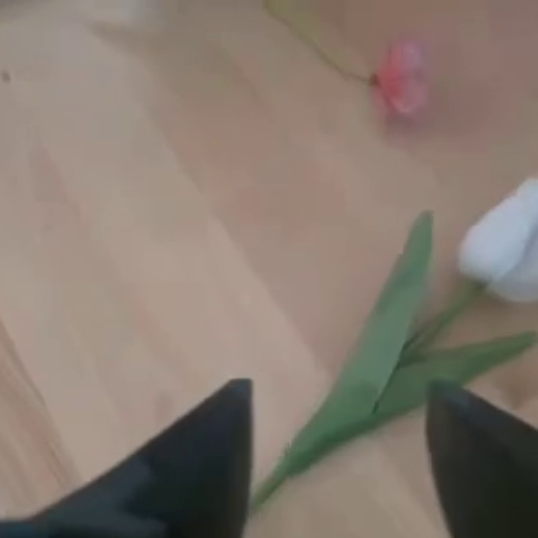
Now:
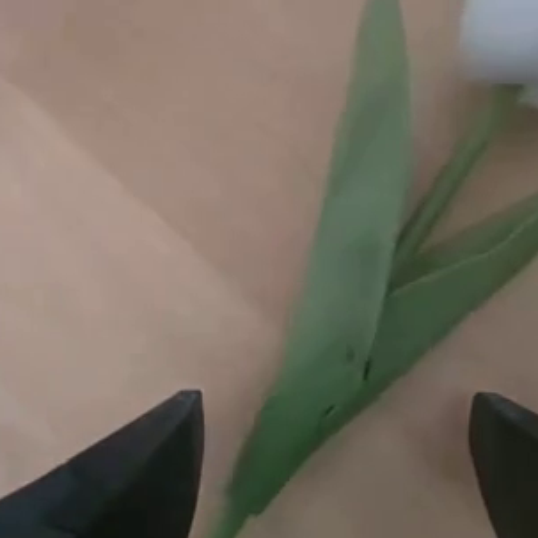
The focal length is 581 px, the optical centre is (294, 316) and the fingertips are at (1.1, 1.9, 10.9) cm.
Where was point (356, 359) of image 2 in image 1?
[370, 399]
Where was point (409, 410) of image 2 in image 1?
[394, 443]
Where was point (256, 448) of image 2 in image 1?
[303, 436]
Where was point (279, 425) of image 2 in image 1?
[318, 425]
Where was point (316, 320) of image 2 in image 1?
[357, 374]
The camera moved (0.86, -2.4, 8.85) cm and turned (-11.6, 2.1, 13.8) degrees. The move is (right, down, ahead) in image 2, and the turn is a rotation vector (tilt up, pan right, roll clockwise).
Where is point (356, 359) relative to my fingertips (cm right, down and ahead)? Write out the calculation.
Same point in image 1: (370, 399)
Lens distortion: small
Corrected for the turn = (370, 399) rotated by (11.6, -2.1, -13.8) degrees = (352, 264)
Disparity in y = 264 - 359 = -95 px
Pixels from centre = 264 - 316 = -52 px
Depth = (focal length * move down - pixels from centre * move ahead) / disparity = (581 * (-2.4) - (-52) * 8.85) / (-95) = (-1394.4 - (-460.2)) / (-95) = -934.2 / (-95) = 9.8 cm
Right of the camera = (x - centre x) * depth / focal length = (356 - 294) * 9.8 / 581 = 1.0 cm
Down from the camera = (y - centre y) * depth / focal length = (359 - 316) * 9.8 / 581 = 0.7 cm
Offset = (right, down, depth) - fingertips = (1.0, 0.7, 9.8) - (1.1, 1.9, 10.9) = (-0.1, -1.2, -1.1) cm
Between the fingers? maybe
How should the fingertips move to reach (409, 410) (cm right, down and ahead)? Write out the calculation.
Same point in image 1: (394, 443)
Lens distortion: small
Corrected for the turn = (394, 443) rotated by (11.6, -2.1, -13.8) degrees = (383, 300)
Disparity in y = 300 - 410 = -110 px
Pixels from centre = 300 - 316 = -16 px
Depth = (focal length * move down - pixels from centre * move ahead) / disparity = (581 * (-2.4) - (-16) * 8.85) / (-110) = (-1394.4 - (-141.6)) / (-110) = -1252.8 / (-110) = 11.4 cm
Right of the camera = (x - centre x) * depth / focal length = (409 - 294) * 11.4 / 581 = 2.3 cm
Down from the camera = (y - centre y) * depth / focal length = (410 - 316) * 11.4 / 581 = 1.8 cm
Offset = (right, down, depth) - fingertips = (2.3, 1.8, 11.4) - (1.1, 1.9, 10.9) = (1.2, -0.1, 0.5) cm
Between the fingers? yes
